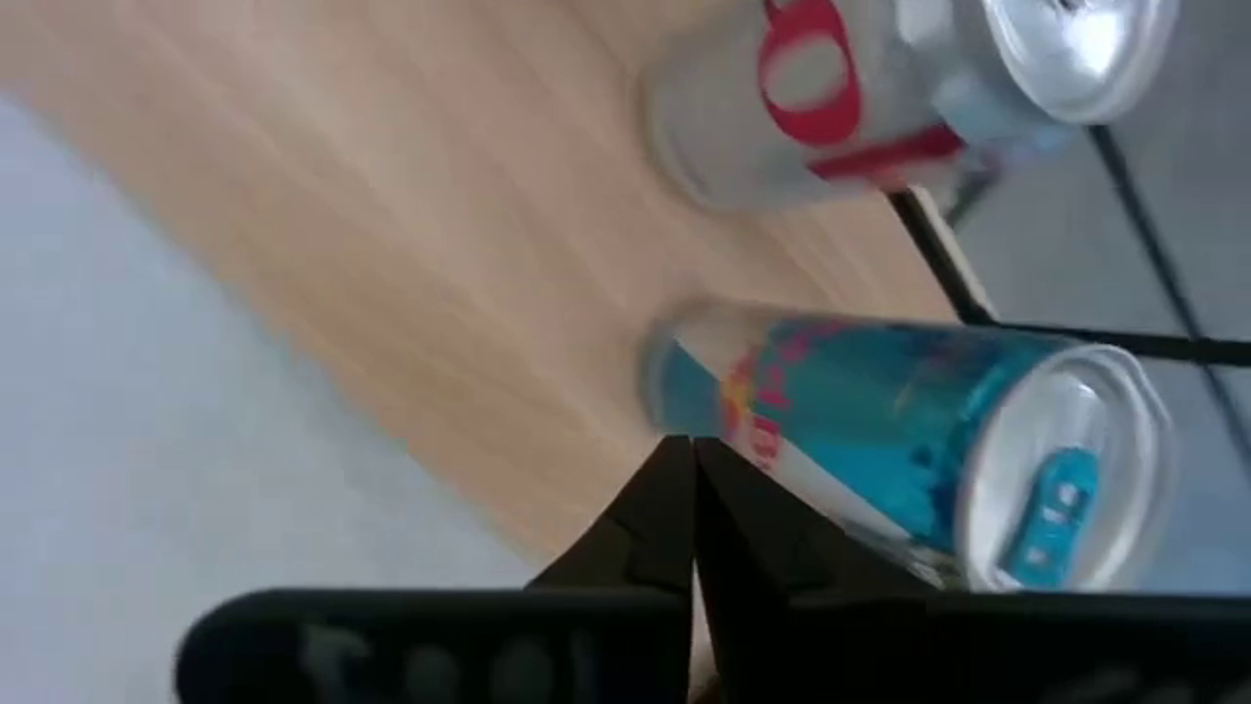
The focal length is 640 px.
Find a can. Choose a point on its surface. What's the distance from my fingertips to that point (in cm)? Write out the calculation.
Where the fingertips would meet: at (695, 464), depth ≈ 10.9 cm
Can: at (823, 98), depth ≈ 13.5 cm
Forward = object depth - fingertip depth = 13.5 - 10.9 = 2.6 cm
Right of the fingertips ≈ 3.0 cm
Down from the fingertips ≈ -7.3 cm
Total distance = √(forward² + right² + down²) = √(2.6² + 3.0² + (-7.3)²) = 8.3 cm
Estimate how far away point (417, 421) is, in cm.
19.6
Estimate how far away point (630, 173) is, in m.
0.215
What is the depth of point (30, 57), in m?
0.153
